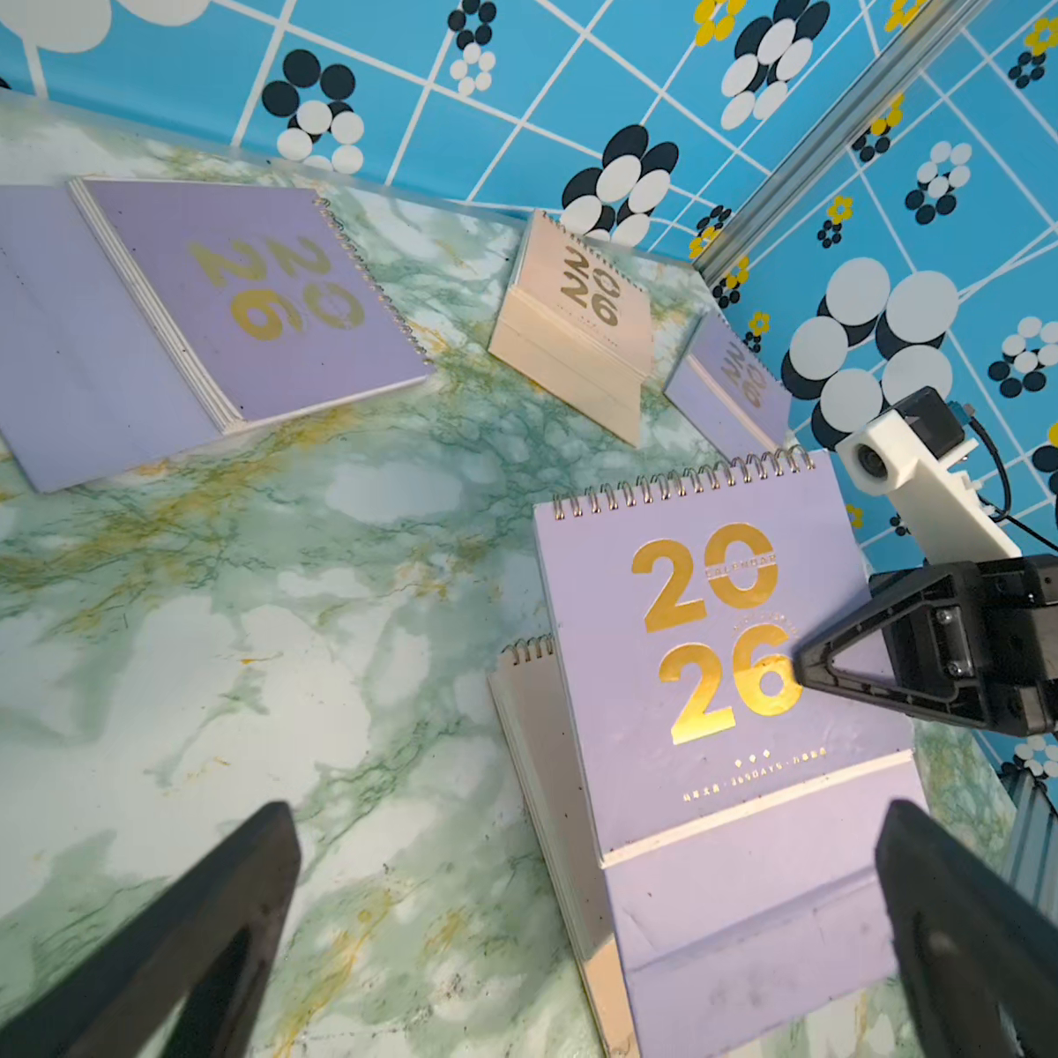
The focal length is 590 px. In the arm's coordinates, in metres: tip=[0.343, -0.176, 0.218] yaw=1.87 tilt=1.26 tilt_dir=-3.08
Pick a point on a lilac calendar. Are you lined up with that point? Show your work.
Lilac calendar: at (700, 659)
Where the gripper would land, going straight down: (254, 950)
Offset right in the picture ≈ 0.122 m
Offset up in the picture ≈ 0.094 m
Picture right, in the arm's axes = (cos(yaw), sin(yaw)) = (cos(1.87), sin(1.87)) = (-0.295, 0.956)
Picture up, in the arm's axes = (-sin(yaw), cos(yaw)) = (-0.956, -0.295)
Move = offset right × picture right + offset up × picture up = 0.122 × (-0.295, 0.956) + 0.094 × (-0.956, -0.295) = (-0.126, 0.089) m
Goal = tip + move = (0.343, -0.176) + (-0.126, 0.089) = (0.217, -0.087) m
Length of the move = √((-0.126)² + 0.089²) = 0.154 m
Lined up (within 0.02 m)? 0.154 ≥ 0.02, so no
